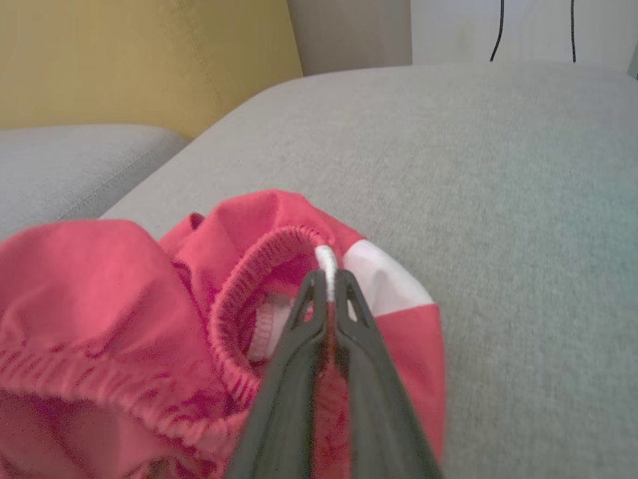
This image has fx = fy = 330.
Identify the one closer to the camera: the point at (x=334, y=173) or the point at (x=261, y=327). -> the point at (x=261, y=327)
depth of the point at (x=498, y=218)
Answer in centimeters. -> 18.8 cm
What is the true 3D distance from the point at (x=552, y=399) to the point at (x=500, y=376) in centimeters? -> 2.0 cm
how far away is the point at (x=345, y=106) from the camera in this shot
Answer in centimeters. -> 35.0 cm
How far is the point at (x=500, y=376) from me, looking through this camera in centimeters? -> 12.6 cm
Is the point at (x=377, y=40) located more distant from the camera compared to the point at (x=552, y=399)? -> yes
